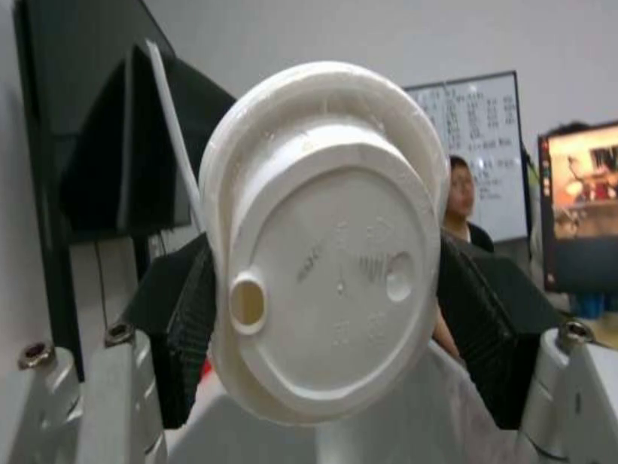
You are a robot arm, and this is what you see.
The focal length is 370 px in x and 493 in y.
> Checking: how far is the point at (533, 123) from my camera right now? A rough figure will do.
Around 2.4 m.
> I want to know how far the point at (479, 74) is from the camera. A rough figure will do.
The depth is 2.4 m.
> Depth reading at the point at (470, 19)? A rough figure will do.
Around 2.4 m.
